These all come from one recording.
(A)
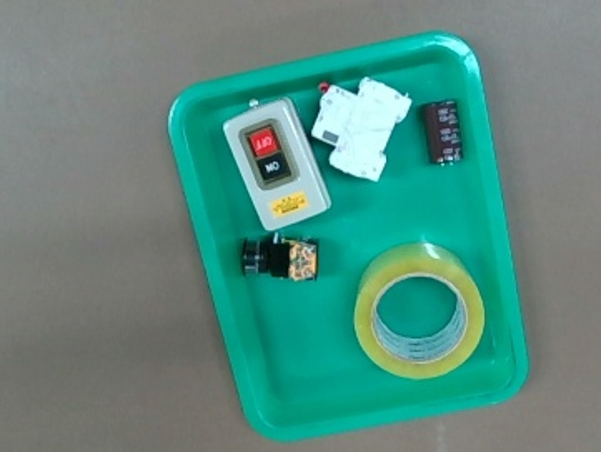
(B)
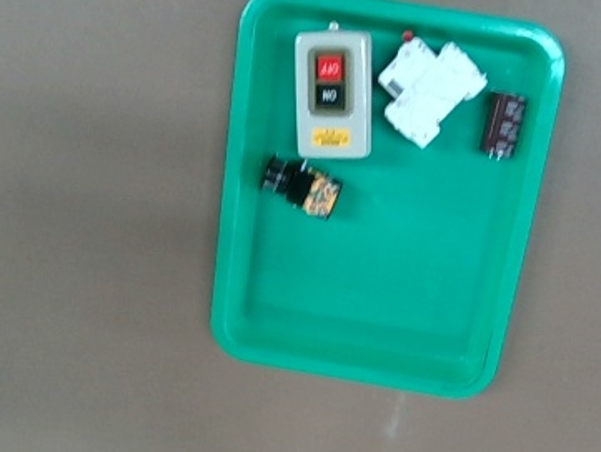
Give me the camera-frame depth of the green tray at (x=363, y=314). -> 61.1 cm
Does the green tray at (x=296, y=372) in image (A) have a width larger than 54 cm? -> no
